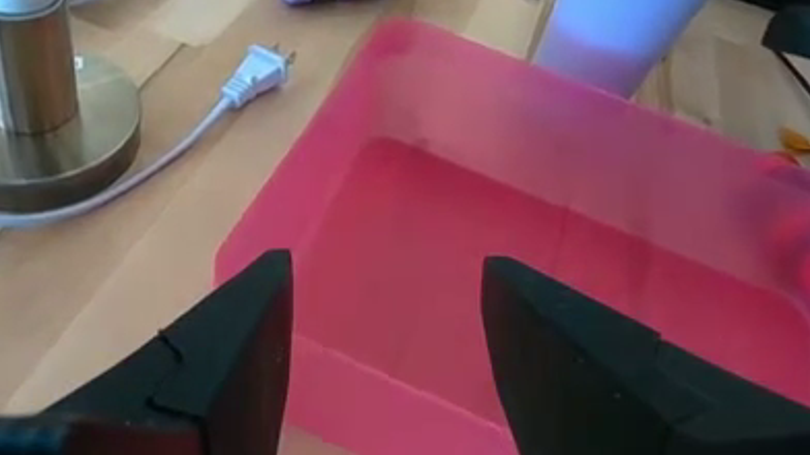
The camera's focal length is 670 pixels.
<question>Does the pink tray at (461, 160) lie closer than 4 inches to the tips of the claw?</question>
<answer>no</answer>
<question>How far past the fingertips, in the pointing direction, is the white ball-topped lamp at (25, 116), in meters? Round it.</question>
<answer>About 0.18 meters along the axis.</answer>
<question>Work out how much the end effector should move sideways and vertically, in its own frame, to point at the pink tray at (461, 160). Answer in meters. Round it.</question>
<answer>The sideways and vertical offset from the gripper's axis to the pink tray at (461, 160) is 0.06 meters right and 0.06 meters down.</answer>
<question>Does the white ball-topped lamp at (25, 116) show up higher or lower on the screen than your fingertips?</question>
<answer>In the photo, the white ball-topped lamp at (25, 116) appears higher than the fingertips.</answer>
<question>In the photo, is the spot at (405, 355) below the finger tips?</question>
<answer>Yes.</answer>
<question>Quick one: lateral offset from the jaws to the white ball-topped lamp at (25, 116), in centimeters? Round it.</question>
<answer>Roughly 14 centimeters left for the white ball-topped lamp at (25, 116).</answer>
